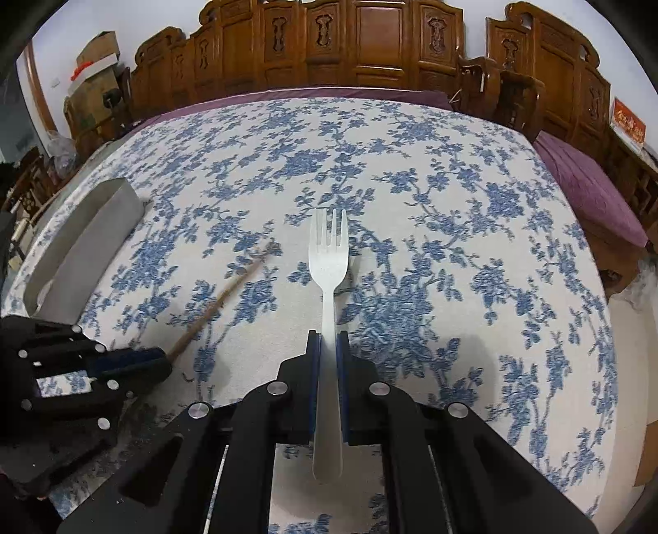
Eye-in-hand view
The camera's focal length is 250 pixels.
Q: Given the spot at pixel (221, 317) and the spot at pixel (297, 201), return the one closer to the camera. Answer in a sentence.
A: Comparing the spot at pixel (221, 317) and the spot at pixel (297, 201), the smaller distance from the camera belongs to the spot at pixel (221, 317).
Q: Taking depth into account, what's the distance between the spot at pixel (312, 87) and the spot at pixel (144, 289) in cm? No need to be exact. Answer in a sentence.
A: The distance separating the spot at pixel (312, 87) and the spot at pixel (144, 289) is roughly 110 centimeters.
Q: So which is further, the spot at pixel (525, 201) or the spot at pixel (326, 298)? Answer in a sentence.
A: Seen from the camera, of the spot at pixel (525, 201) and the spot at pixel (326, 298) the further one is the spot at pixel (525, 201).
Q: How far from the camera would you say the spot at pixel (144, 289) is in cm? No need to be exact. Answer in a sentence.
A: Along the camera's viewing axis, the spot at pixel (144, 289) is 19 centimeters out.
